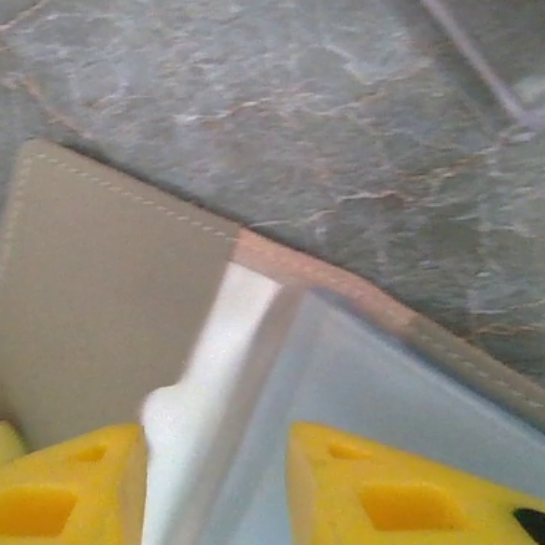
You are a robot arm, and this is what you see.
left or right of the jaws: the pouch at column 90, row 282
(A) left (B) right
(A)
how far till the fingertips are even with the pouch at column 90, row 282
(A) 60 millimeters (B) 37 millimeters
(A)
